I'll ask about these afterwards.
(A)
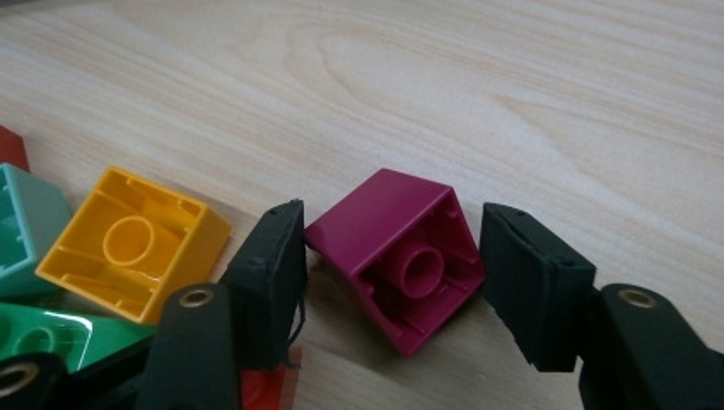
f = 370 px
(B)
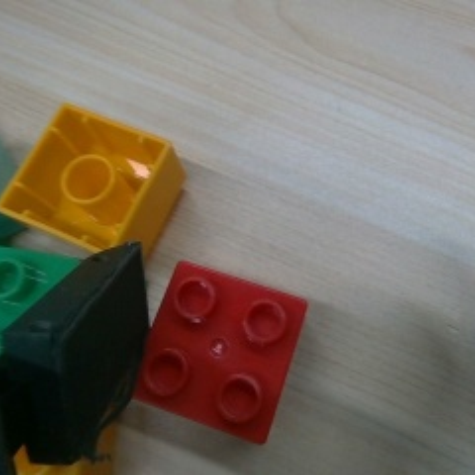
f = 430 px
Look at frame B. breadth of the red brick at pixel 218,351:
3 cm
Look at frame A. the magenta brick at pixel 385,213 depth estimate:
8 cm
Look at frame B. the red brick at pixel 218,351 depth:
10 cm
